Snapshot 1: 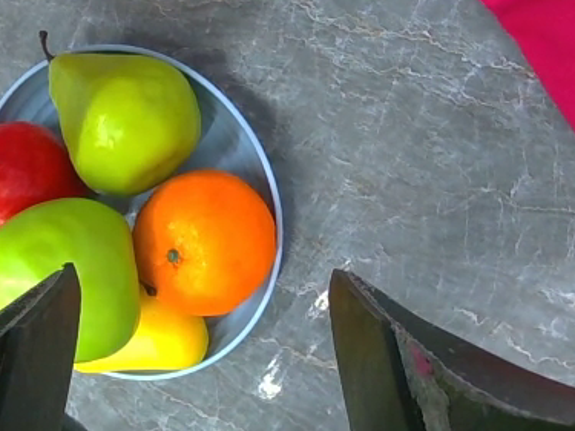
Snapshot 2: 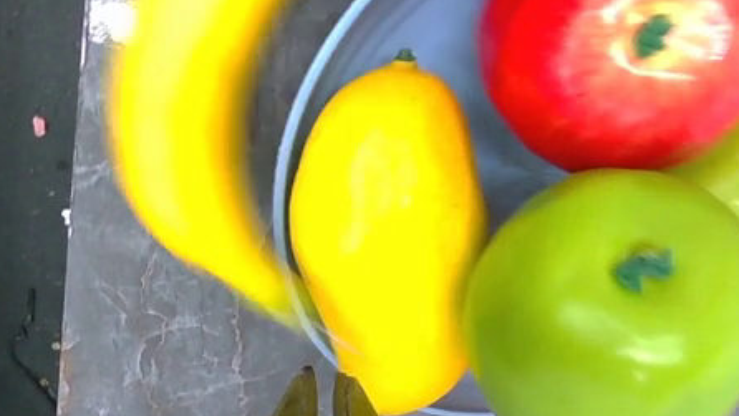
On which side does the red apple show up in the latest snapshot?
right

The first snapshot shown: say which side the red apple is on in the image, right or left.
left

